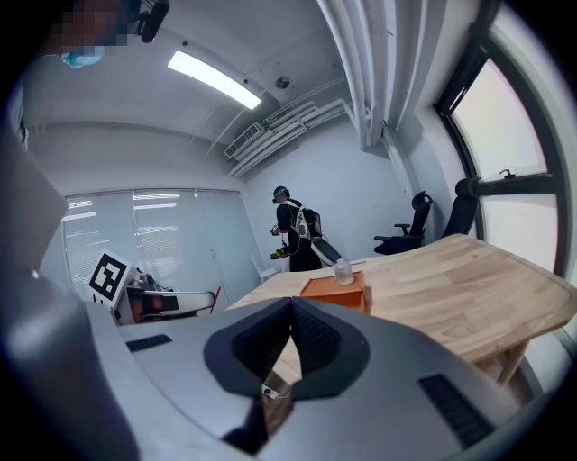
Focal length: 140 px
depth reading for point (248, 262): 274 cm.
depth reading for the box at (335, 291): 46 cm.
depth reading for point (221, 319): 8 cm.
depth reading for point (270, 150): 241 cm.
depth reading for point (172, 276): 159 cm.
